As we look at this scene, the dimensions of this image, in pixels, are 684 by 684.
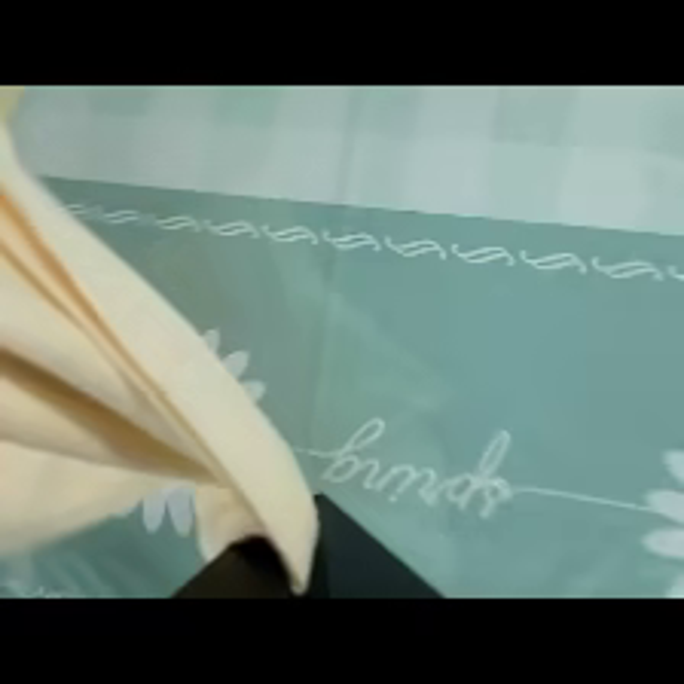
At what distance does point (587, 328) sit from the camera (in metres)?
0.358

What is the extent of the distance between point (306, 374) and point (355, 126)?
14.1 centimetres

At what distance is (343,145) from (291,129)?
0.105 ft

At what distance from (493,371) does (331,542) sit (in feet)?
0.765

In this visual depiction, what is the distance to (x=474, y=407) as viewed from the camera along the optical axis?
37.2 cm

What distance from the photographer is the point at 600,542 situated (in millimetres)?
353

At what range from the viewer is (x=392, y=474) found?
1.252ft

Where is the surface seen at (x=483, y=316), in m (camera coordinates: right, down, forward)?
(0.099, -0.034, 0.371)

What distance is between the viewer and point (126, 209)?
420mm

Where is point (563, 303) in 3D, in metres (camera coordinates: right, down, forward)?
(0.137, -0.039, 0.361)

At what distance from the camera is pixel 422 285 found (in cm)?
38.0

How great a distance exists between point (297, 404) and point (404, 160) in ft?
0.483

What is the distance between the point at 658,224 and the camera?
352 millimetres

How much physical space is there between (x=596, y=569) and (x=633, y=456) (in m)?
0.060

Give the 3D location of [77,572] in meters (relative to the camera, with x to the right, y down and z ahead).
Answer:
(-0.128, 0.113, 0.411)

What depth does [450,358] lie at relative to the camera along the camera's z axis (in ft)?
1.230

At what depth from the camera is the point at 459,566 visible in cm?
37.2

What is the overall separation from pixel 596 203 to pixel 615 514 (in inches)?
6.24
